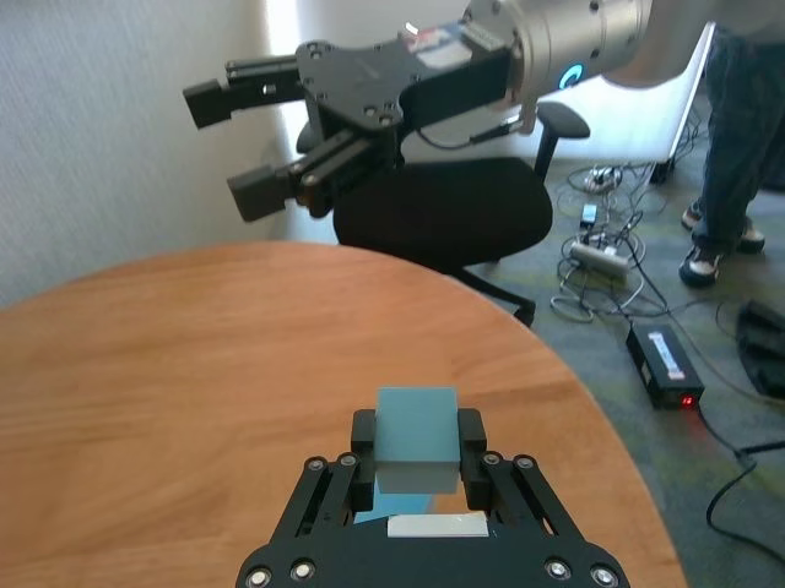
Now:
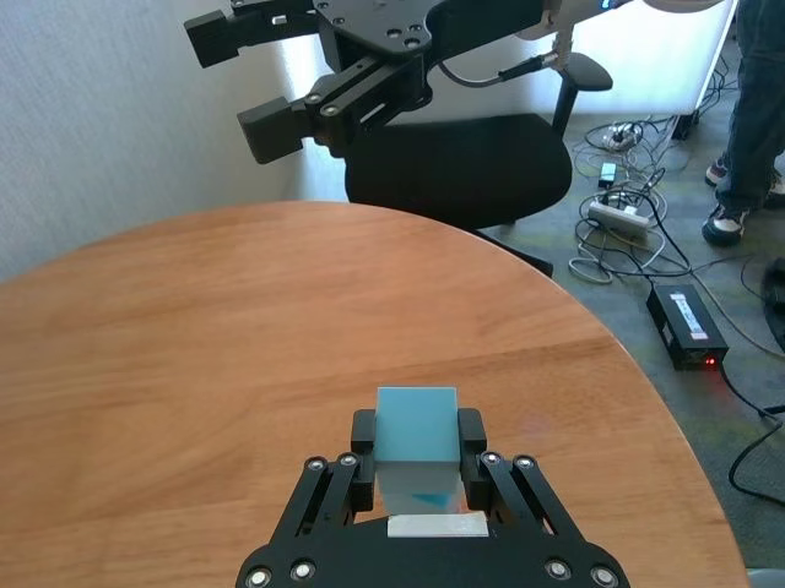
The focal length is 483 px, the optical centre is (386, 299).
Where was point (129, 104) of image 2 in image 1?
[124, 143]
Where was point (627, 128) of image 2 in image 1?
[607, 171]
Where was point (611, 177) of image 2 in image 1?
[592, 218]
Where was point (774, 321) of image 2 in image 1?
[748, 362]
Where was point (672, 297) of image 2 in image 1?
[650, 336]
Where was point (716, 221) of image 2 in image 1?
[692, 263]
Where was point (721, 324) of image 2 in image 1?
[698, 364]
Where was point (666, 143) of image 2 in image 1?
[644, 187]
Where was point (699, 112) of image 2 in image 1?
[675, 159]
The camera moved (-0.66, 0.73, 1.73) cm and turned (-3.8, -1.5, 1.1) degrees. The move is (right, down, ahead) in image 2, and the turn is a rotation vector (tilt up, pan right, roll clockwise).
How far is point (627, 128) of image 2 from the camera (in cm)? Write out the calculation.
Same point in image 1: (607, 171)
Lens distortion: small
Corrected for the turn = (607, 171) rotated by (3.8, 1.5, -1.1) degrees = (624, 130)
Shift in x = 624 - 627 = -3 px, too small to triangulate
Estimated depth: about 200.6 cm
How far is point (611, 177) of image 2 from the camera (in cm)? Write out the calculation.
Same point in image 1: (592, 218)
Lens distortion: small
Corrected for the turn = (592, 218) rotated by (3.8, 1.5, -1.1) degrees = (608, 179)
Shift in x = 608 - 611 = -3 px, too small to triangulate
Estimated depth: about 172.8 cm
